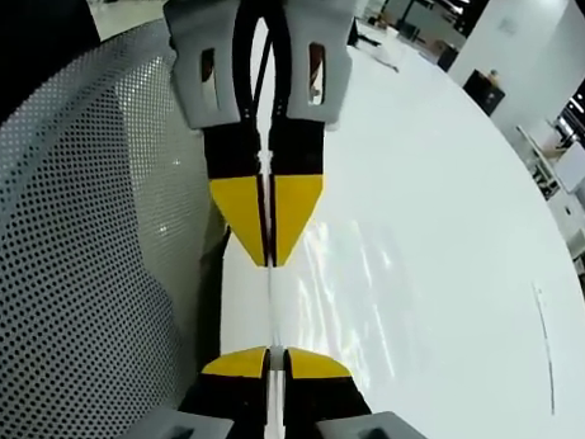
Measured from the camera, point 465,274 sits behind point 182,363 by 14.9 cm.
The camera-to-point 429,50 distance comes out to 396.7 cm.
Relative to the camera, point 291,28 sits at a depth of 9.3 cm.
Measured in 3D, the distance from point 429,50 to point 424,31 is 47.8 cm.
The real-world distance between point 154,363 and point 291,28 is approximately 20.7 cm.
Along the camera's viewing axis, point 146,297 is 16.4 cm out.
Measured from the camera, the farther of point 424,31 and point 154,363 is point 424,31.
